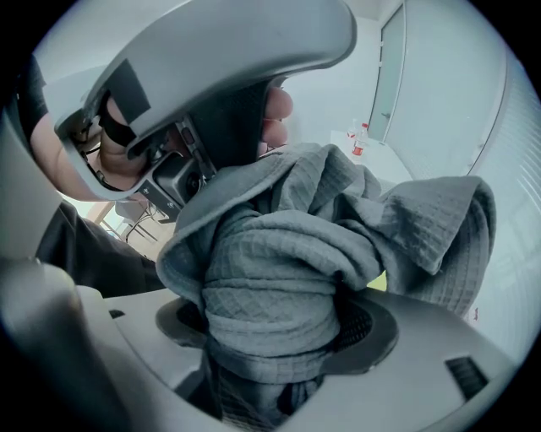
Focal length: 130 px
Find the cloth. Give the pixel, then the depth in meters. column 279, row 270, 0.061 m
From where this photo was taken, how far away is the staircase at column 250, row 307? I can't see the staircase here.
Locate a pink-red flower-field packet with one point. This photo doesn't show any pink-red flower-field packet.
